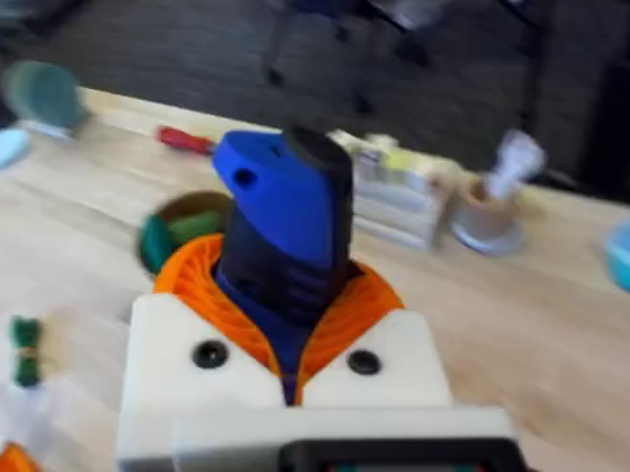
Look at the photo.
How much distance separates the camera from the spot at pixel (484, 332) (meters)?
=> That's 0.533 meters.
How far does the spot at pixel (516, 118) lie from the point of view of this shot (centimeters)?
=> Somewhere near 207.2 centimeters.
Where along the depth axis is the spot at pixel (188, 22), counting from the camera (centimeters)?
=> Approximately 320.6 centimeters.
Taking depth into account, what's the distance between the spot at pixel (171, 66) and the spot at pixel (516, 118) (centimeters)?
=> Roughly 197.5 centimeters in a straight line.
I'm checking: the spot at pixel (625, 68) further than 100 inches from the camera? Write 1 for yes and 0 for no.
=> 0
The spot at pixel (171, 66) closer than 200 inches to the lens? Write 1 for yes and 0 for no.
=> 1
